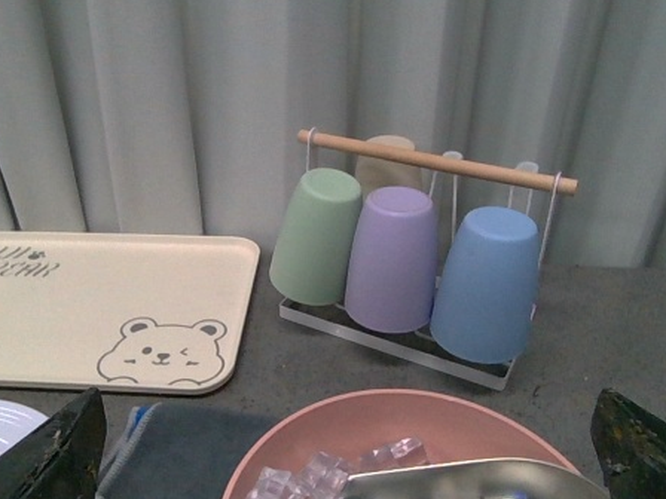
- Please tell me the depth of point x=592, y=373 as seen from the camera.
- approx. 552 mm
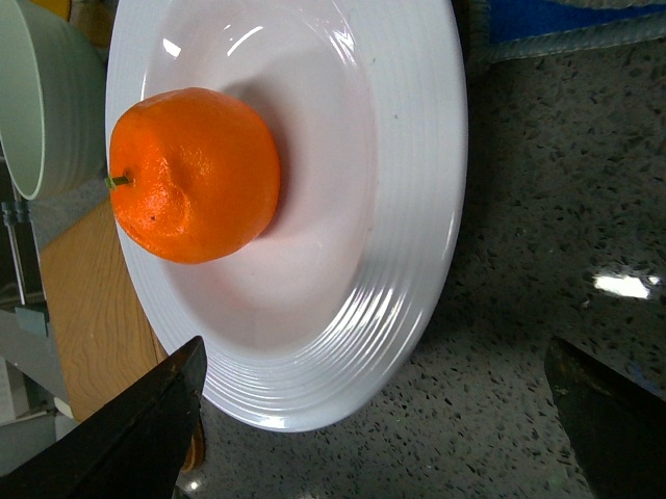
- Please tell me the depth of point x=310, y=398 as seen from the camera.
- approx. 151 mm
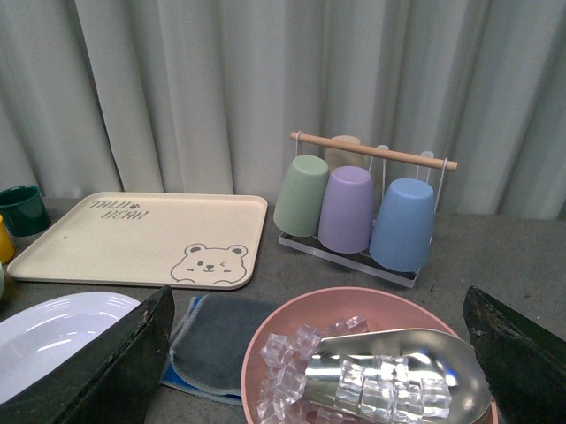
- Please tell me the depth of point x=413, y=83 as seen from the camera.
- approx. 625 mm
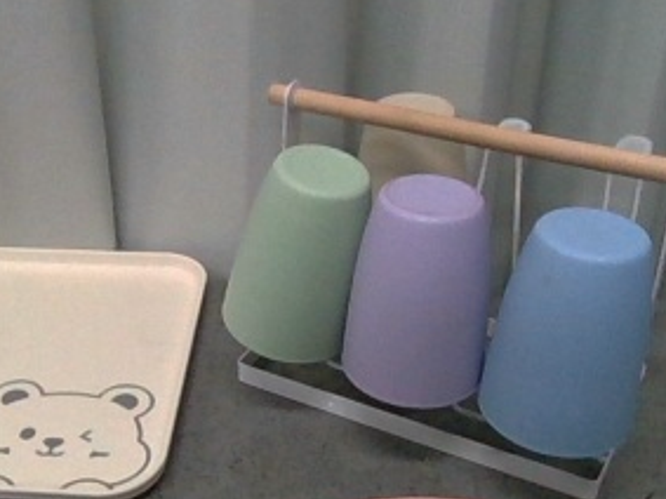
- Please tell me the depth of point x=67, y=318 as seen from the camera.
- approx. 658 mm
